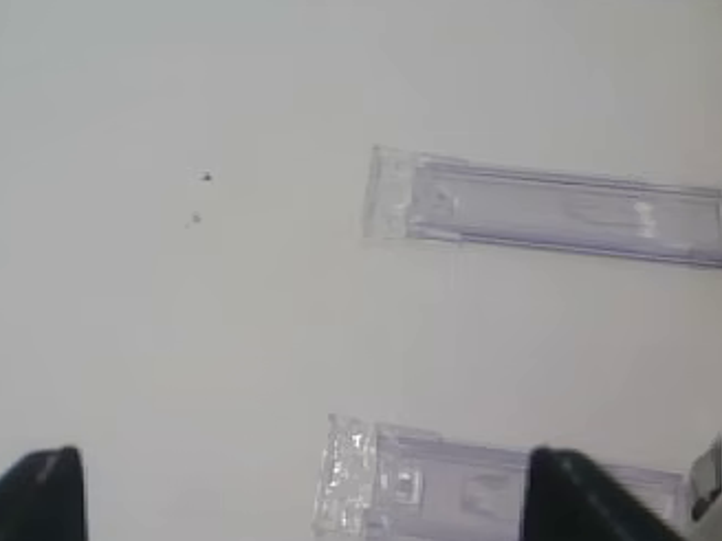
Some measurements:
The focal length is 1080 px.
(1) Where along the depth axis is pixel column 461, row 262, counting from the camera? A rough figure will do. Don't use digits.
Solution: three hundred eighty-nine millimetres
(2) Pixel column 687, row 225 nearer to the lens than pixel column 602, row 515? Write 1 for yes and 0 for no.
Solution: 0
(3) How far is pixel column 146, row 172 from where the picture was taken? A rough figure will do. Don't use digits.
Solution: four hundred thirteen millimetres
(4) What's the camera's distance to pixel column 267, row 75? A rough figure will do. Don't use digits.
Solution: four hundred forty-four millimetres
